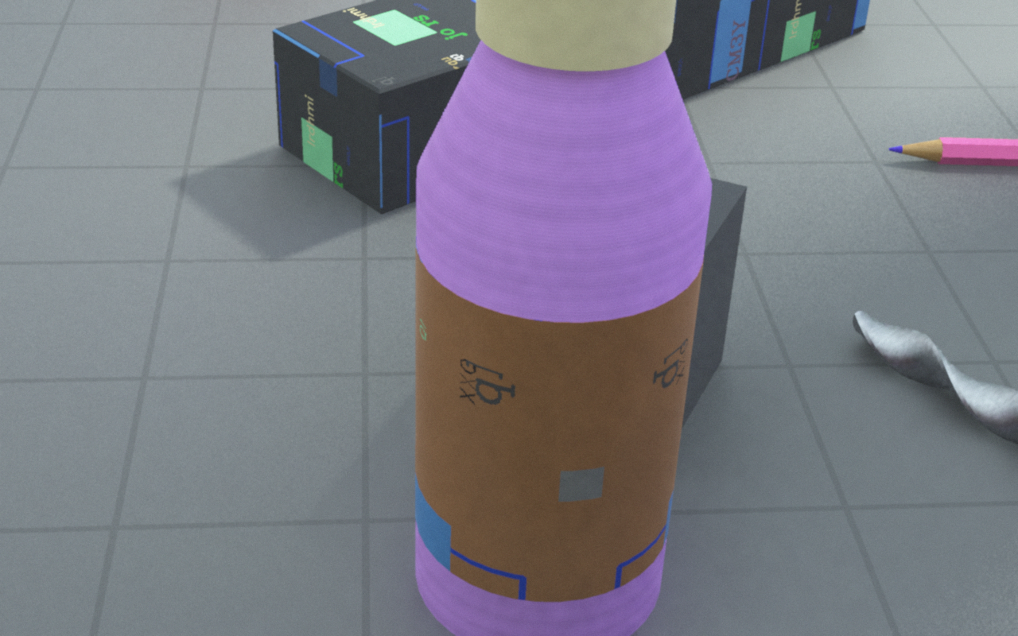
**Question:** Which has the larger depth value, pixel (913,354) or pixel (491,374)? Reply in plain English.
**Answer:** Looks like pixel (913,354).

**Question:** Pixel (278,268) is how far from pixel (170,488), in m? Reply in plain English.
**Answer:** Around 0.085 m, point to point.

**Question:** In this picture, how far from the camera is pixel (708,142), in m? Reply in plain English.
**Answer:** 0.441 m from the camera.

